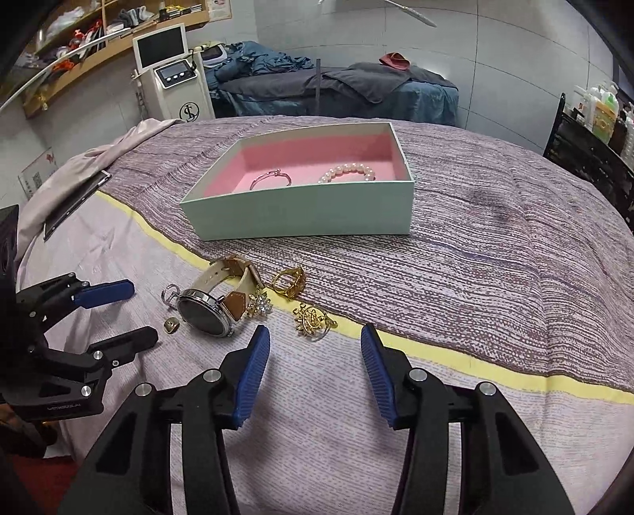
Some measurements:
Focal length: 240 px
Question: Would you say the massage bed at (337, 91) or pixel (218, 144) is farther from the camera? Answer in a sentence.
Answer: The massage bed at (337, 91) is further away.

Question: At what distance from the camera does the bedspread at (495, 254) appear, in centimeters? No need to be exact. Tell me briefly.
Answer: Roughly 16 centimeters from the viewpoint.

Question: Does the camera see the gold brooch at (313, 319) from a shorter distance than the white machine at (174, 83)?
Answer: Yes.

Question: Ranking pixel (352, 458) and pixel (243, 92) by distance from the camera, which comes out farther? Tell me briefly.
Answer: pixel (243, 92)

Question: How far from pixel (218, 144) is the gold brooch at (313, 319), in centimeters? No need to be exact. Tell me briefly.
Answer: Around 39 centimeters.

Question: Depth to pixel (356, 349), please. (in centimeters) No need to be exact. Tell me briefly.
Answer: 13 centimeters or so.

Question: Let me check the distance from pixel (352, 458) to the bedspread at (495, 254). (in centimeters) No need to be exact. Tell me briefly.
Answer: 18 centimeters

